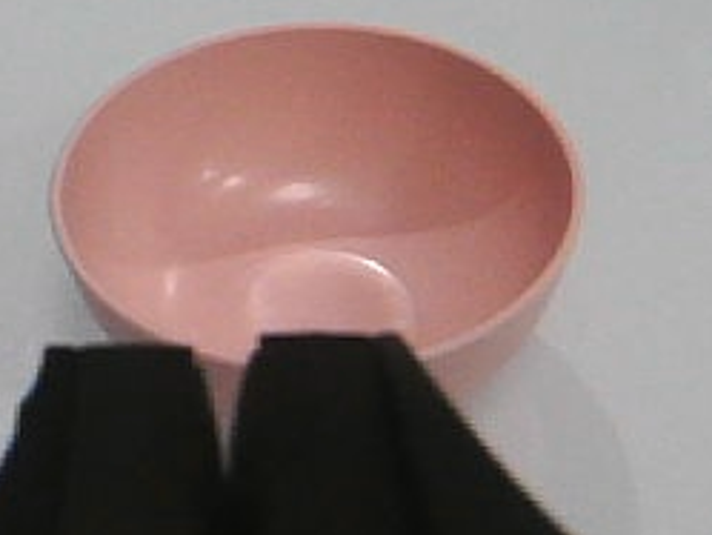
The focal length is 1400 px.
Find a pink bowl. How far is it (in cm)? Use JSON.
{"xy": [310, 178], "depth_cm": 41.3}
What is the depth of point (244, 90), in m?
0.409
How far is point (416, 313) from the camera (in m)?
0.377
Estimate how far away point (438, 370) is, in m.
0.308
